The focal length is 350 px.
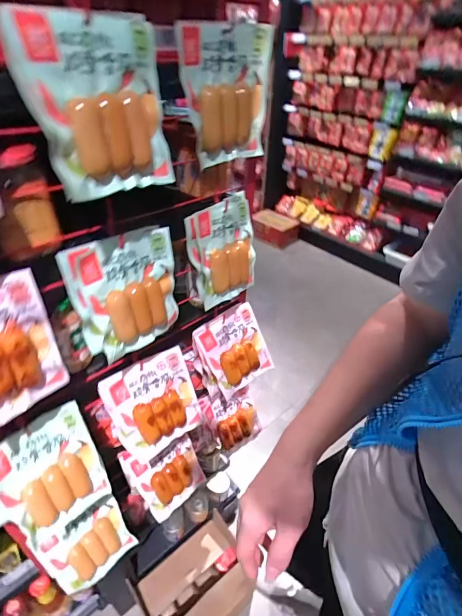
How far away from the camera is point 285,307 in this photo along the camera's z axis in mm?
2254

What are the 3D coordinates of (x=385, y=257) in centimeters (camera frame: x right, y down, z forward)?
(113.8, -37.3, 257.4)

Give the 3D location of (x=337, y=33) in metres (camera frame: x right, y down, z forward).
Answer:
(0.661, -1.707, 2.165)

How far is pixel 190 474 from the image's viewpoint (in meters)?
0.700

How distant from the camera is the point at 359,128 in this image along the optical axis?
2283mm

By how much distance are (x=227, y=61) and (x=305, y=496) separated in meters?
0.493

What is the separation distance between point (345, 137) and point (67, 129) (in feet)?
8.088

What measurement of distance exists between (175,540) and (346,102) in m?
2.615

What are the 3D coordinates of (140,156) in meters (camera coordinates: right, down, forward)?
(-0.089, -0.149, 0.342)

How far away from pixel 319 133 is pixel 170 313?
256.0 cm

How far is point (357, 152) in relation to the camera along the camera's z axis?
243.0 cm

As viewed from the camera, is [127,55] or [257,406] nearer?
[127,55]

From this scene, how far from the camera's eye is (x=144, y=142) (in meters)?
0.346

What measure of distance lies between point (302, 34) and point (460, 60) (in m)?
0.878

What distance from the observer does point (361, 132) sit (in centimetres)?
227.4

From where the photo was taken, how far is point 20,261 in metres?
0.376

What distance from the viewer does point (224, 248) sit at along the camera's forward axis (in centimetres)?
52.4

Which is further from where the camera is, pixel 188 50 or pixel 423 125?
pixel 423 125

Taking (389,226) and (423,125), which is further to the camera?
(389,226)

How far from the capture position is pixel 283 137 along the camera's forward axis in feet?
8.584

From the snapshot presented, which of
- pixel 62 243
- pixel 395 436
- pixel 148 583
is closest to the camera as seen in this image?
pixel 395 436

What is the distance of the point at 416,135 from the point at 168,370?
7.156 ft

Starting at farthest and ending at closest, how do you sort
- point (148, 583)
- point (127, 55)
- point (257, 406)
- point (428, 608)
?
point (257, 406)
point (148, 583)
point (127, 55)
point (428, 608)
